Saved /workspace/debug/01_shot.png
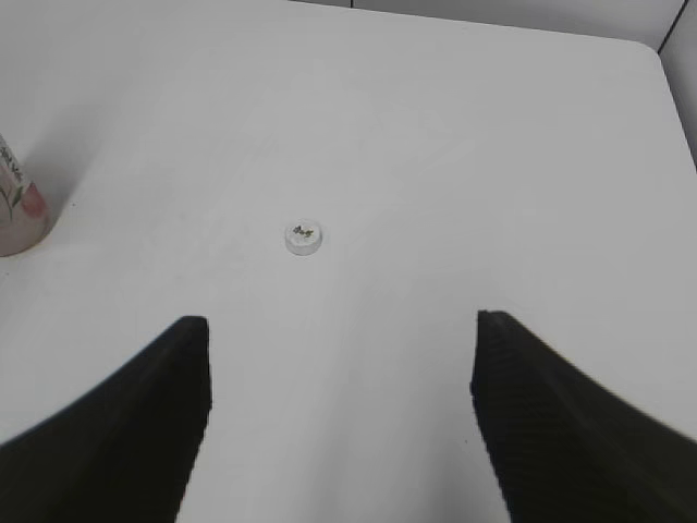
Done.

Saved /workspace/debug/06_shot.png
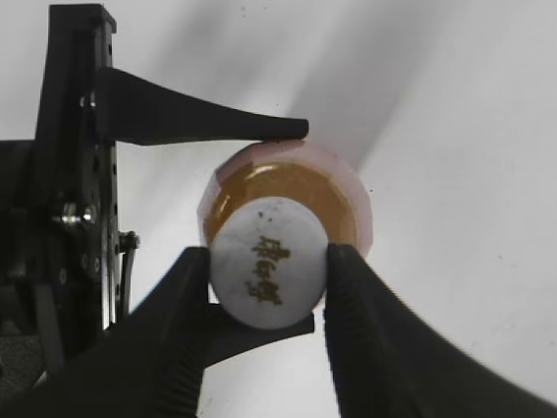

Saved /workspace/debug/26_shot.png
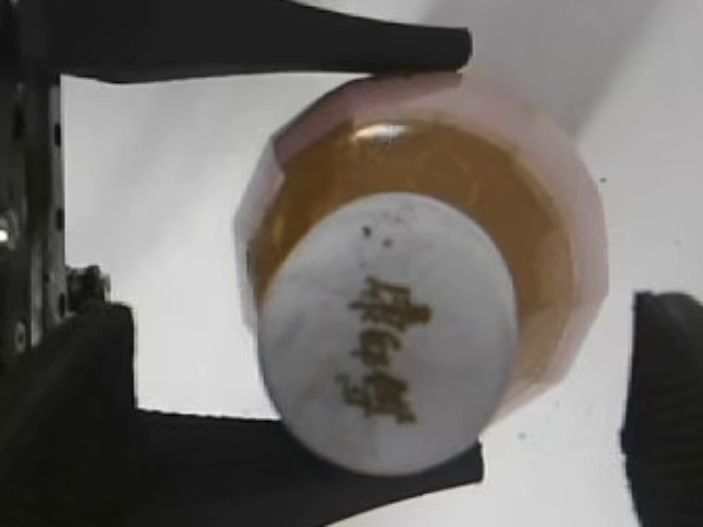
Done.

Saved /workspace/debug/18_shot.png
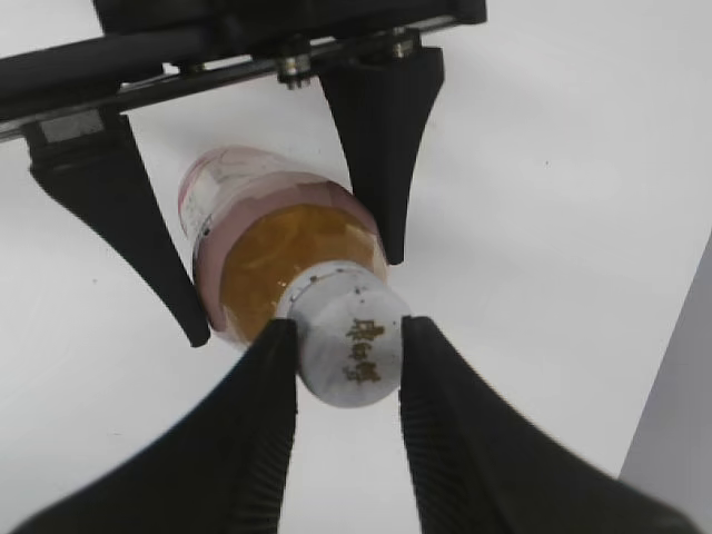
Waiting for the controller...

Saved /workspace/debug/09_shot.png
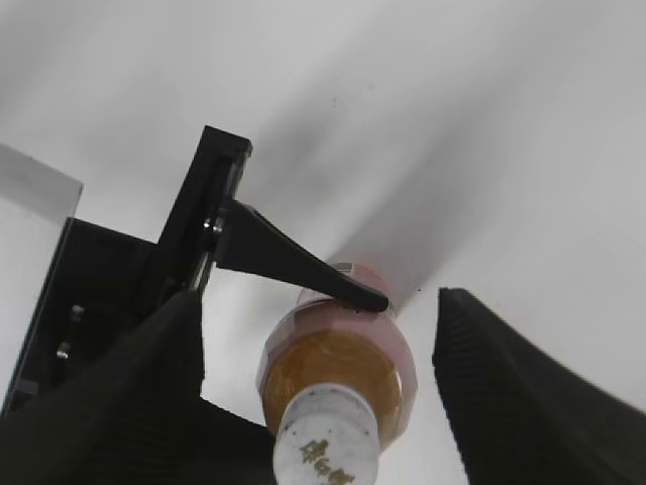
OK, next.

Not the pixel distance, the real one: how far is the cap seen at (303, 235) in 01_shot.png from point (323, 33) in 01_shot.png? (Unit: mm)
302
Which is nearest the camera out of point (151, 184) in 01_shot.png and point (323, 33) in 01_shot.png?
point (151, 184) in 01_shot.png
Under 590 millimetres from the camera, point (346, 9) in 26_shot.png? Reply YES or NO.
YES
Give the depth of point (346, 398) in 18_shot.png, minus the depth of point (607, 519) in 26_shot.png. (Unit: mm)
-223
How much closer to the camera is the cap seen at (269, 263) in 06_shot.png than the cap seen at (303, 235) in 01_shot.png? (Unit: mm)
313
